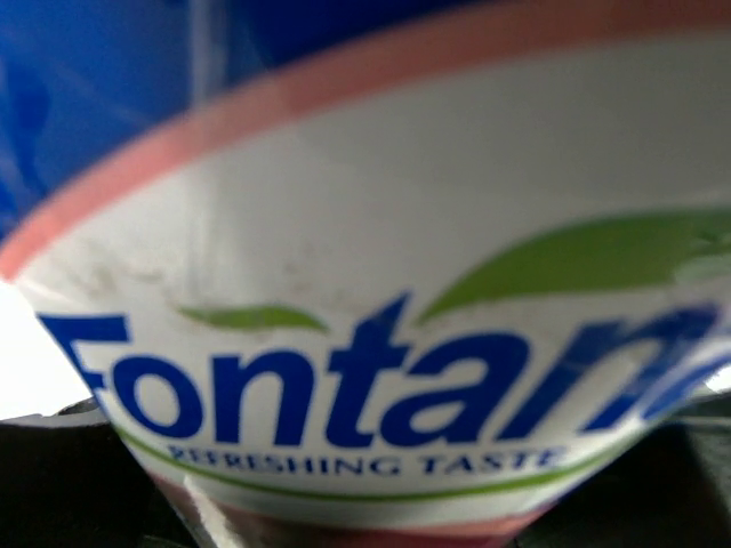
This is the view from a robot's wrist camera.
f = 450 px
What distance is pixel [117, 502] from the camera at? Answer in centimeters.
Around 2.9 cm

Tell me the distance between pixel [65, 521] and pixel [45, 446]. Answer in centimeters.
Around 0.6 cm

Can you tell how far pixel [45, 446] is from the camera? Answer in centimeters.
Around 3.2 cm

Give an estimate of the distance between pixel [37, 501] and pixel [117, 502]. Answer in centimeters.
Around 0.6 cm

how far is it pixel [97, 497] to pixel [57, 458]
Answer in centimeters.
Around 0.5 cm

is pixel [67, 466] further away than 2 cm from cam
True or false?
True

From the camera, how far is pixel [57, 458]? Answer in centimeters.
Around 3.2 cm

